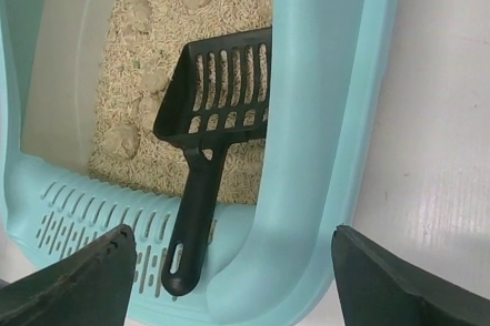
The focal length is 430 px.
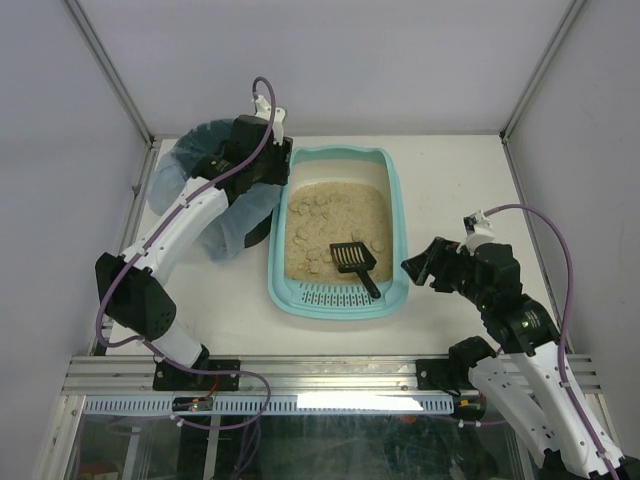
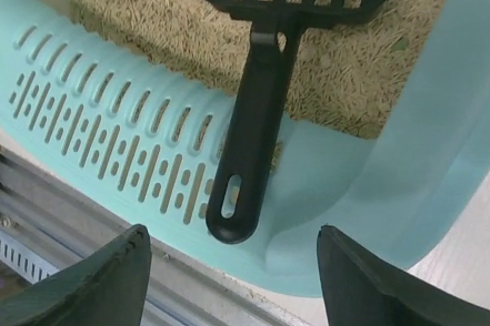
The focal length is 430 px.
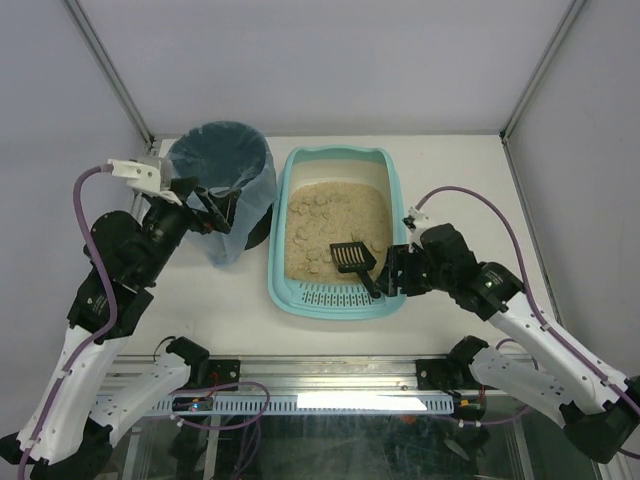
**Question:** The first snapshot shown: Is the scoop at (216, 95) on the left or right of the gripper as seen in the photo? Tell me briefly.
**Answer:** Looks like left.

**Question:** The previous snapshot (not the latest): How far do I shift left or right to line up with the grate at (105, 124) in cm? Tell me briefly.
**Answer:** About 7.0 centimeters to the left.

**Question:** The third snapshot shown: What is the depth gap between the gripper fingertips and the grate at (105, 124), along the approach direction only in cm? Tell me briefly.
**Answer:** The grate at (105, 124): 9.0 centimeters.

